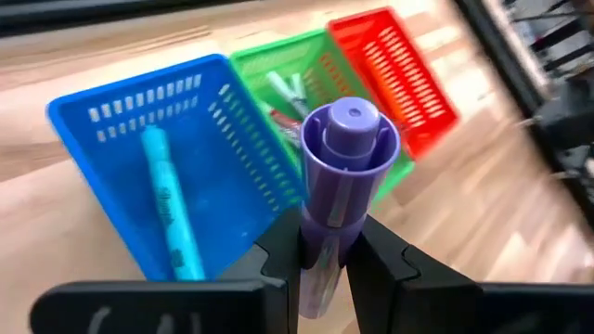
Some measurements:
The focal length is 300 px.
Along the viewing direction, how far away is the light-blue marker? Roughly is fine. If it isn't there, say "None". 204 millimeters
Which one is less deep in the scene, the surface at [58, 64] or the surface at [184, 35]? the surface at [58, 64]
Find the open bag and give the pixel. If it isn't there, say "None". None
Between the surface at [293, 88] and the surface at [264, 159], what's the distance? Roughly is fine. 102 millimeters
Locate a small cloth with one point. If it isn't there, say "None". None
